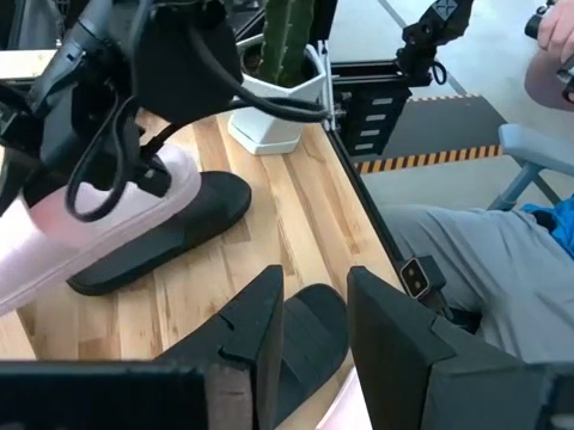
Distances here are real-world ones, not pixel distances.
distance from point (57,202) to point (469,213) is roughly 720 mm
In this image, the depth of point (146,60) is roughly 210 mm.
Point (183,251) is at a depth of 501 mm.
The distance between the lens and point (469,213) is 775 mm.
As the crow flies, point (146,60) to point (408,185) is 1874 mm.
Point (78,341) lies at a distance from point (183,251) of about 155 mm.
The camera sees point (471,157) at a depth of 2160 mm.
